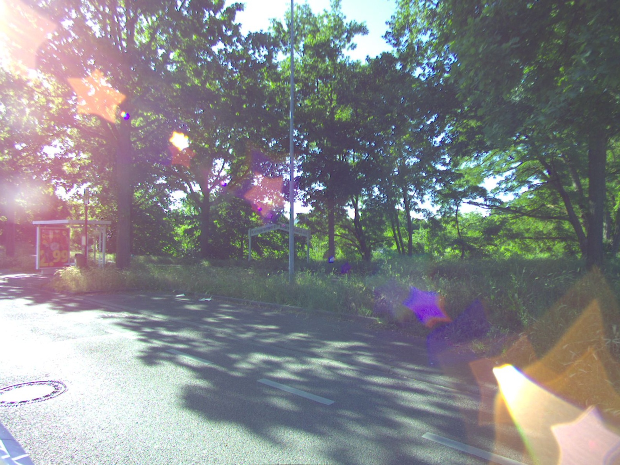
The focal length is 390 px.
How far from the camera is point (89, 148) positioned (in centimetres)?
2414

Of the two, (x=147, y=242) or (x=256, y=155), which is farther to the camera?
(x=147, y=242)

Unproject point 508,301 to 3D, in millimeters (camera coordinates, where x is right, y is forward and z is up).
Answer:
(3053, 6094, -1034)

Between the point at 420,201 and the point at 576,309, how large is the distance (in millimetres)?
20851

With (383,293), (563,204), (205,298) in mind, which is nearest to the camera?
(383,293)

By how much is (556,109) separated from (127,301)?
33.6 feet

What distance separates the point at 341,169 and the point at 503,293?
343 inches

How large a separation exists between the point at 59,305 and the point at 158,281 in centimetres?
298

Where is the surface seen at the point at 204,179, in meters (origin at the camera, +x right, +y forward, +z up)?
(-6.04, 21.90, 2.93)

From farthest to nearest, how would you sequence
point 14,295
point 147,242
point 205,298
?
point 147,242 → point 14,295 → point 205,298

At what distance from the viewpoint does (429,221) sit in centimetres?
1994

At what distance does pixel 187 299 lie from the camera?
34.8ft

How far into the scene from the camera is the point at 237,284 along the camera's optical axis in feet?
36.4

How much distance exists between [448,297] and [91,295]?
9831 mm

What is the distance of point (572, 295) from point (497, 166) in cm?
2344

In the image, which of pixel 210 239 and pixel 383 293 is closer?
pixel 383 293

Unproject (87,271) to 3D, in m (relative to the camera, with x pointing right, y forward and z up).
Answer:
(-7.75, 13.19, -1.33)

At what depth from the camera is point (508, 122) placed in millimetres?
4399

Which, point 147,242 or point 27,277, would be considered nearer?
point 27,277

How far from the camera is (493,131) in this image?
430 cm

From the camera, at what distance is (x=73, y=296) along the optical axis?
35.7ft

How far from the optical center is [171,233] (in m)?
31.7

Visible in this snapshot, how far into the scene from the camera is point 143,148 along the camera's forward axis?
17776 millimetres
